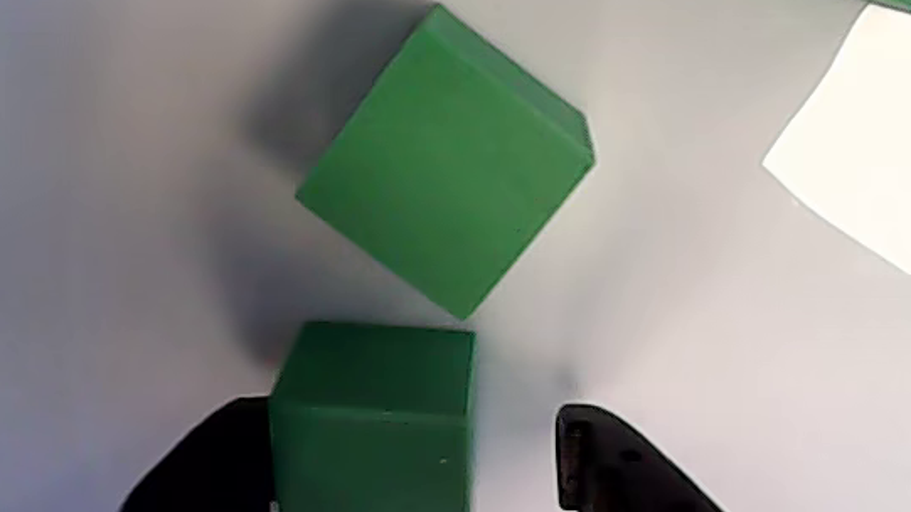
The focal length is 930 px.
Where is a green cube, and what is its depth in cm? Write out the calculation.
Location: (369, 400)
Opposite edges: (274, 446), (471, 450)
Size in pixels = √((471 - 274)² + (450 - 446)²) = 197 px
True size ≈ 2.1 cm
Distance from the camera = focal length · true size / size in pixels = 930 · 2.1 / 197 = 9.9 cm
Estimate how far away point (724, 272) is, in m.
0.111
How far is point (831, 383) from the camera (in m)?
0.114
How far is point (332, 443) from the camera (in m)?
0.094
